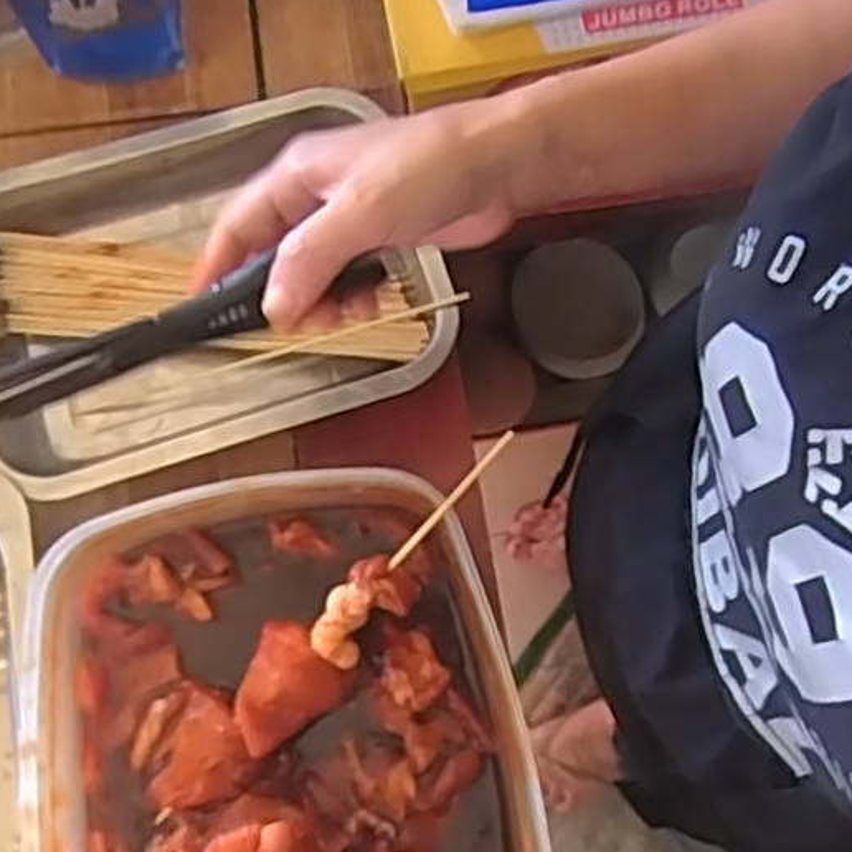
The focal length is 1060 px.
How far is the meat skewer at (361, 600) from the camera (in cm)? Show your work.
Edges: (513, 438), (244, 738)
Real span ≈ 17.5 cm
Span in the image = √((513 − 244)² + (738 − 438)²) = 403 px
Depth = focal length × real span ÷ span in the image = 1060 × 17.5 ÷ 403 = 46.0 cm
